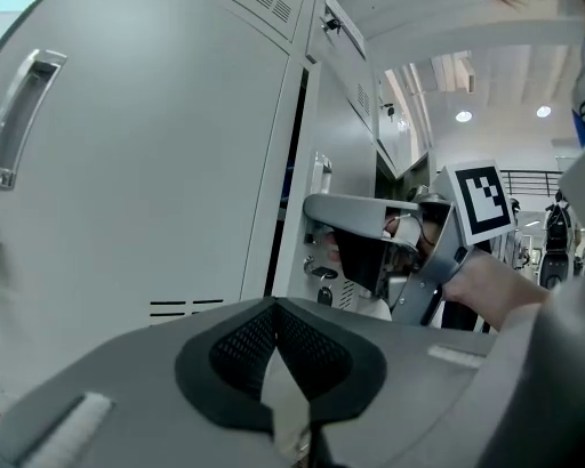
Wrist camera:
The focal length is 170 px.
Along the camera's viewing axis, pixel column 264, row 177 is 17.2 centimetres out.
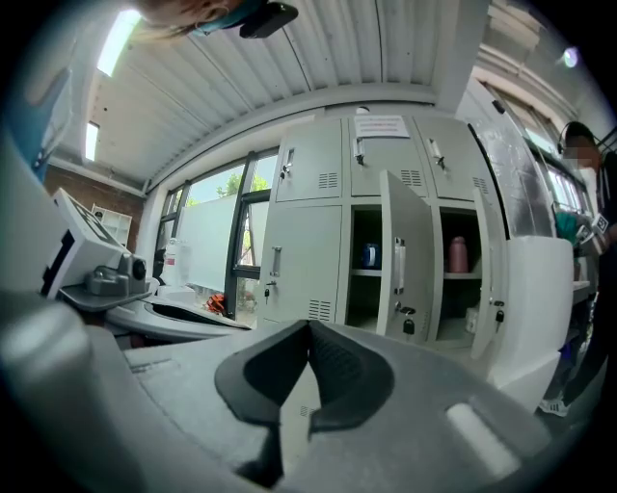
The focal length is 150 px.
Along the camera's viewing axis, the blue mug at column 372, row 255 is 46.4 centimetres out.
